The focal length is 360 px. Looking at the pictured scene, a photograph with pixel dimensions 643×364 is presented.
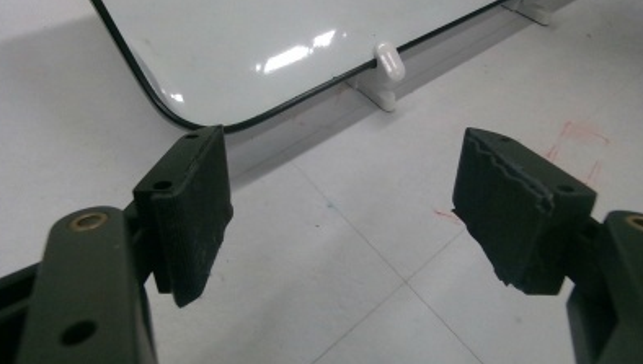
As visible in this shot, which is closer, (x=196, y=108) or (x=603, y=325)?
(x=603, y=325)

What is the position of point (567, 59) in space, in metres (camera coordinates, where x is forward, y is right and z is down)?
(0.254, 0.177, -0.088)

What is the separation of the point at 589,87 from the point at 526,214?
0.220 metres

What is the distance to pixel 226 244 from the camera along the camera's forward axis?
0.525ft

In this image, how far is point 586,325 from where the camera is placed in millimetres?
67

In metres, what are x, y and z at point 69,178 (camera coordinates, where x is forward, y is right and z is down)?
(0.177, -0.127, -0.002)

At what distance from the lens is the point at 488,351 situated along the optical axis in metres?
0.137

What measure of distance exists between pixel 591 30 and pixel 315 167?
10.22 inches

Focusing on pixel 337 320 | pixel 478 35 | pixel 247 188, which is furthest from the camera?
pixel 478 35

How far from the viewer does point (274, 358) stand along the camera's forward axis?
133 mm

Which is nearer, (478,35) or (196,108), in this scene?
(196,108)

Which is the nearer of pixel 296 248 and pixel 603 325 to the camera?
pixel 603 325

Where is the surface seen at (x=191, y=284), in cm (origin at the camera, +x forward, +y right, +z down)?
(8.2, -3.0, 2.4)

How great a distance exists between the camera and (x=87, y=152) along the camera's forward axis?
18.7 cm

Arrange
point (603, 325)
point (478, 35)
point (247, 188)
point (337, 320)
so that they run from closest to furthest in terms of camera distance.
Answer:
point (603, 325) → point (337, 320) → point (247, 188) → point (478, 35)

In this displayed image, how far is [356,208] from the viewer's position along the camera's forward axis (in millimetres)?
174

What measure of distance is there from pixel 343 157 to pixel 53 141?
15.8 centimetres

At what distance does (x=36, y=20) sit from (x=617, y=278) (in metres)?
0.350

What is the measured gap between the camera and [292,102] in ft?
0.567

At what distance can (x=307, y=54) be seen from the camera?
0.577ft

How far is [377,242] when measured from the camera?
0.163m

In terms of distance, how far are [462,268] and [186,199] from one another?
5.01 inches

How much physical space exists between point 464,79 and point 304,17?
0.121 m
